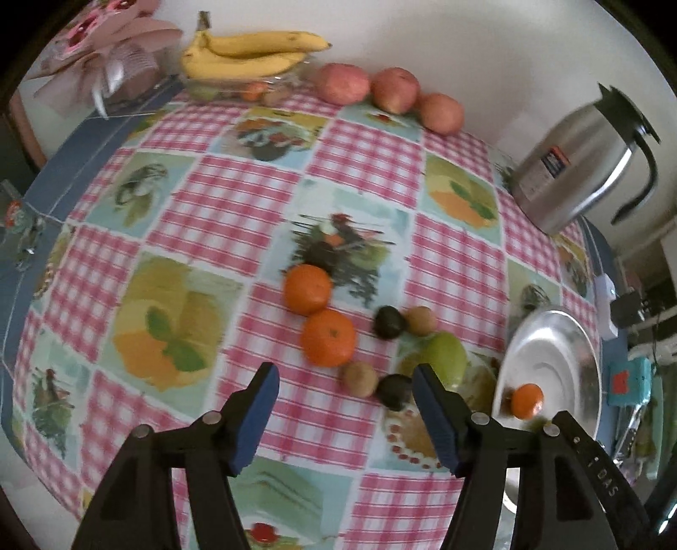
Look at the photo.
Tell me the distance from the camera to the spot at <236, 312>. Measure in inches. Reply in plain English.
Roughly 7.4 inches from the viewpoint.
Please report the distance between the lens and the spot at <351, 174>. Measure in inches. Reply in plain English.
9.9 inches, roughly.
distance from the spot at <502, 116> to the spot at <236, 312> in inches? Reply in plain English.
approx 19.2 inches
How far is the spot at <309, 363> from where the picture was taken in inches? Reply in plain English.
The depth is 7.4 inches.
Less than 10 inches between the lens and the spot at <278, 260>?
yes
